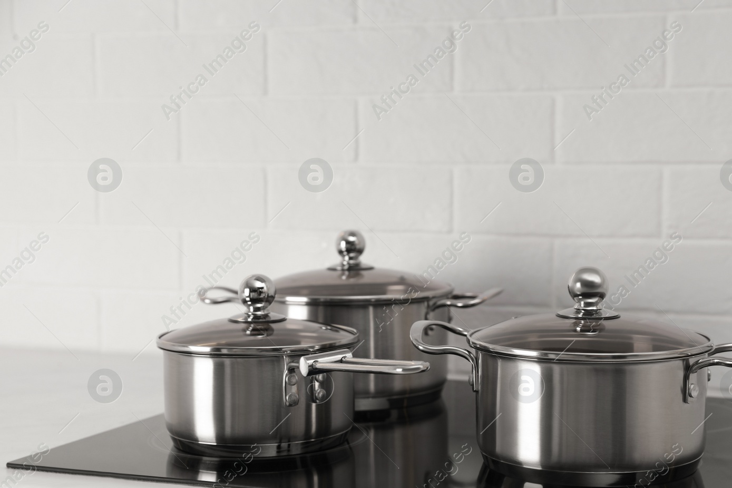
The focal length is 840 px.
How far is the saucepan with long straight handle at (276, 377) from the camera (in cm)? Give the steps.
Endpoints: (163, 365), (430, 365)
Actual size ≈ 26.7 cm
Size in the image = 430 − 163 = 267 px
Depth = focal length × actual size ÷ size in the image = 840 × 26.7 ÷ 267 = 84.0 cm
